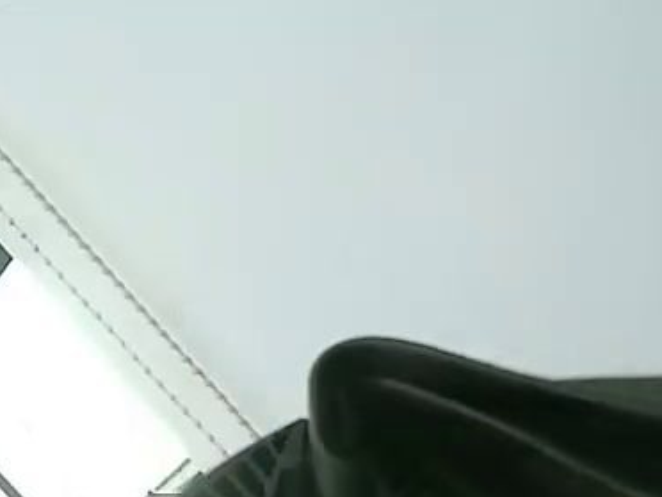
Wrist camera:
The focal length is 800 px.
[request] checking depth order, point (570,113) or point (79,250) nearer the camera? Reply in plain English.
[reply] Point (570,113) is nearer.
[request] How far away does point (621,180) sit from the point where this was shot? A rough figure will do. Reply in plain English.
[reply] I'd estimate 455 mm.
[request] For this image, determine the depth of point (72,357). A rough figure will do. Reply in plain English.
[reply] It's about 819 mm away.
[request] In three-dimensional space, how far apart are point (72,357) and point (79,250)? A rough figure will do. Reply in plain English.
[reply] I'd say 260 mm.
